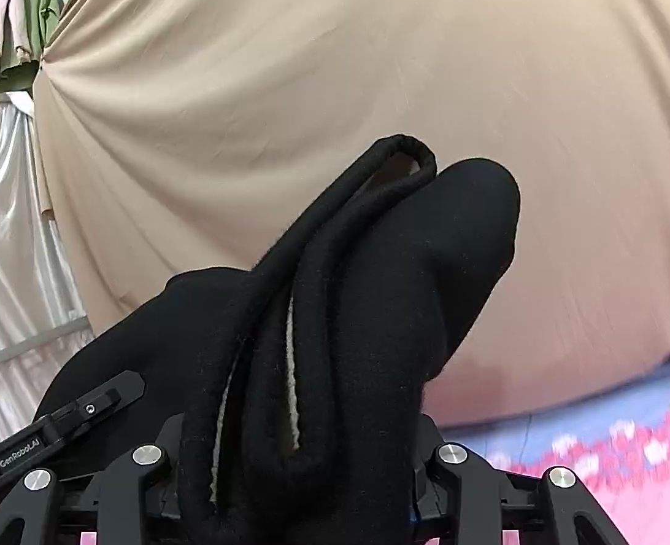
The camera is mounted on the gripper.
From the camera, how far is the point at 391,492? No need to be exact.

about 7cm

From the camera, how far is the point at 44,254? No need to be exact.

about 85cm

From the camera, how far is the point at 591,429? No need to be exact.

about 42cm

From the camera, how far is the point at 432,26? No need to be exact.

about 35cm

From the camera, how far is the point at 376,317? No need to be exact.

about 9cm

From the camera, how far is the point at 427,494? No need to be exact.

about 7cm

